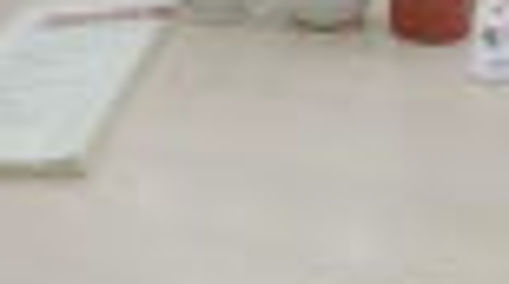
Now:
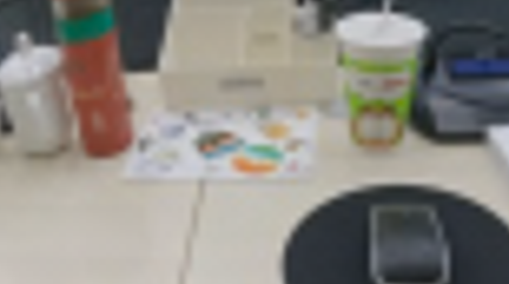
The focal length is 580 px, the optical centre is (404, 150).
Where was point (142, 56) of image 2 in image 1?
out of view
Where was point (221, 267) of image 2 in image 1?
out of view
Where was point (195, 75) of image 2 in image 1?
out of view
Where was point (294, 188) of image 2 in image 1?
out of view
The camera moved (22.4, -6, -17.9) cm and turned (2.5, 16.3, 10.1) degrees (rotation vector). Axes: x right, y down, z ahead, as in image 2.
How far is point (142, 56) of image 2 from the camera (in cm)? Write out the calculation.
Match in image 1: out of view, so can't triangulate
Depth ~ 174.0 cm
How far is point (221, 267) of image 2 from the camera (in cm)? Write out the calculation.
Match in image 1: out of view, so can't triangulate
Depth ~ 47.0 cm
